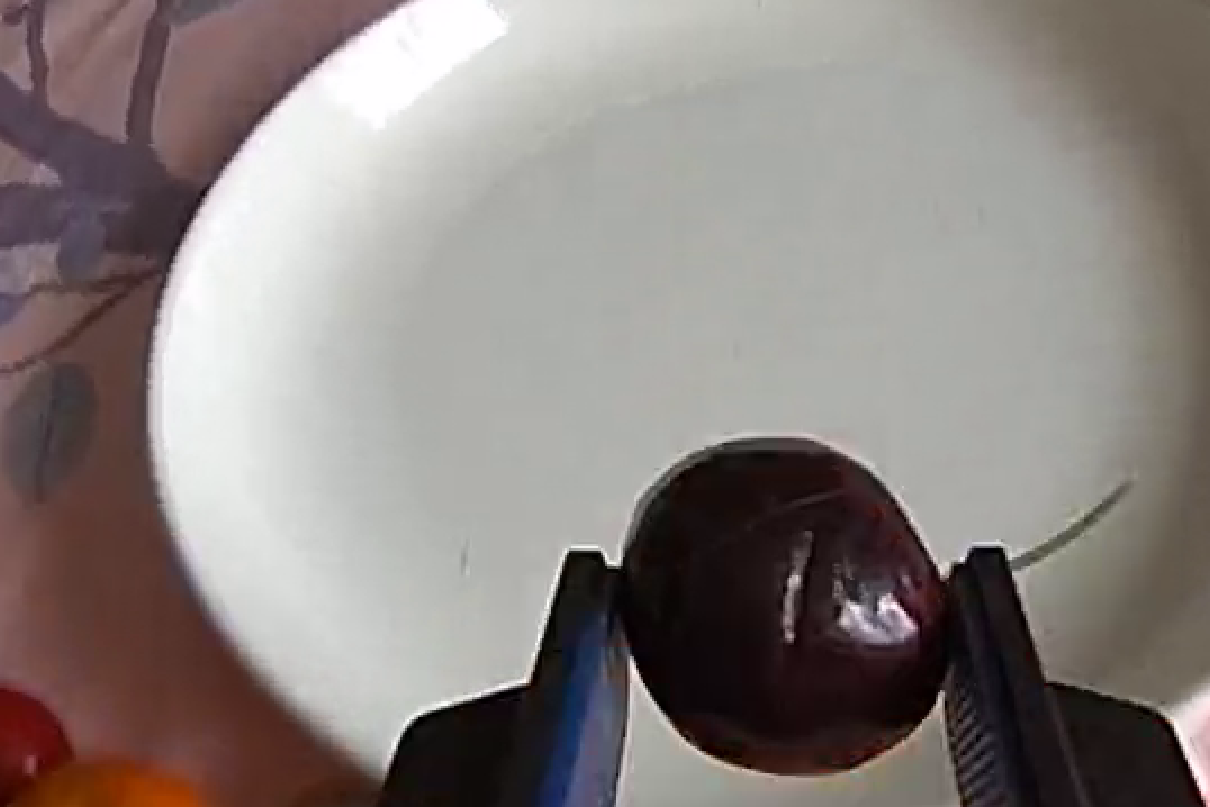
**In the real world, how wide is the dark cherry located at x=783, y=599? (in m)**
about 0.027 m

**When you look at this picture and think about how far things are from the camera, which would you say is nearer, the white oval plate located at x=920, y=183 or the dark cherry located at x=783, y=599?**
the dark cherry

